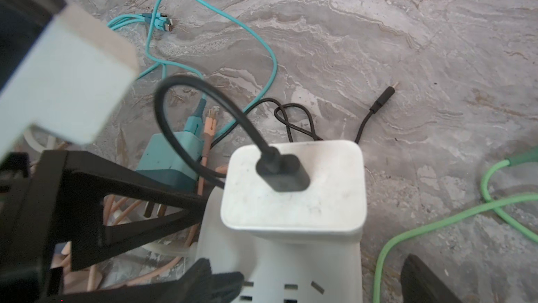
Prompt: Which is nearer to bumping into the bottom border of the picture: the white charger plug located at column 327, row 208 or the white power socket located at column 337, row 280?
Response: the white power socket

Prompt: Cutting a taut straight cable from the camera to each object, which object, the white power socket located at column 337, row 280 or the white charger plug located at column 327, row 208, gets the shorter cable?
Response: the white charger plug

